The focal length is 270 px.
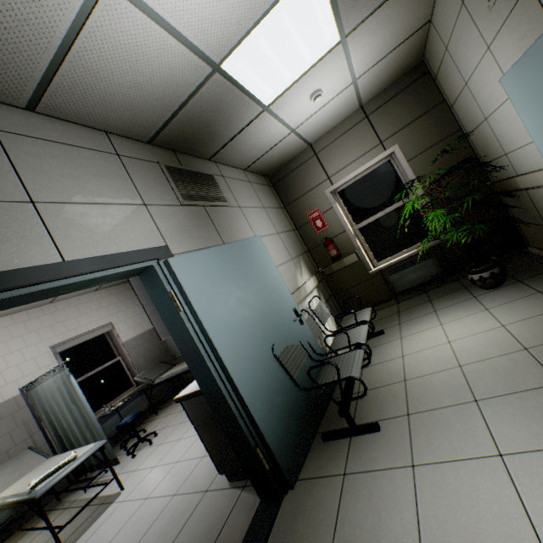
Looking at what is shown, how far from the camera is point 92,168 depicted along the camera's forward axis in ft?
6.68

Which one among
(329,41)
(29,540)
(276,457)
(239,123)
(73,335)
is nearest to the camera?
(276,457)

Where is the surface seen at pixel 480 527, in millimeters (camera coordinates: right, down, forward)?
(1010, 1236, 1312)

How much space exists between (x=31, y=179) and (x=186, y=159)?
5.84 feet

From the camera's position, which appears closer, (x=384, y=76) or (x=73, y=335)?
(x=384, y=76)

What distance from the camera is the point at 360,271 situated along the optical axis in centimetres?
509

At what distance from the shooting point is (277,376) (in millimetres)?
2488

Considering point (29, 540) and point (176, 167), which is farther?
point (29, 540)

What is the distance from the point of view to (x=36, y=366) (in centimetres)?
521

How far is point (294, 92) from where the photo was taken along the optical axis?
10.4 ft

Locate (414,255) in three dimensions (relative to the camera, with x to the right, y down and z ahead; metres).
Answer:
(2.46, -0.27, 4.68)

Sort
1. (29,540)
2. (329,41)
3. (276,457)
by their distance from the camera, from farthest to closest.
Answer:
(29,540), (329,41), (276,457)

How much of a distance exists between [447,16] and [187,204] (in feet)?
11.2

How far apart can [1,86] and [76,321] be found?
18.9 ft

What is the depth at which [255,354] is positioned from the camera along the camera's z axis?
2398mm

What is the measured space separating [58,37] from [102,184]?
843 millimetres

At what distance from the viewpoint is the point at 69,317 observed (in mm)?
6027

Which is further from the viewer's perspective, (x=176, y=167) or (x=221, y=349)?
(x=176, y=167)

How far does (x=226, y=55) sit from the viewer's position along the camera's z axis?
2.22m

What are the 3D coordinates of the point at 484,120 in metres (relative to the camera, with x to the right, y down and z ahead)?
(2.60, -1.83, 3.30)

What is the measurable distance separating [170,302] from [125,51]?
5.64 ft

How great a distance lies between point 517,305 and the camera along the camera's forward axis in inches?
115

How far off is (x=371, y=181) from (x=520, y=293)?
277cm
